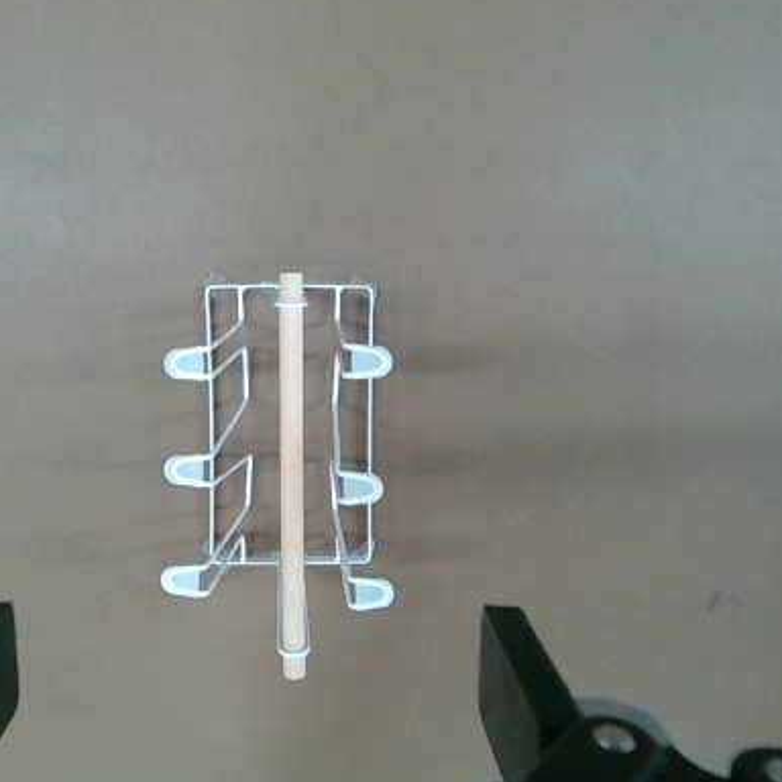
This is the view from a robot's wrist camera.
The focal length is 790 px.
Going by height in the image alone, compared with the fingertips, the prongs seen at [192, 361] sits higher.
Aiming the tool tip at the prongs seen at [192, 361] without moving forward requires 54 millimeters to the left and 30 millimeters up.
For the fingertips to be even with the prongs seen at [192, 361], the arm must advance 320 millimeters.
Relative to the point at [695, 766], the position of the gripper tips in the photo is higher.
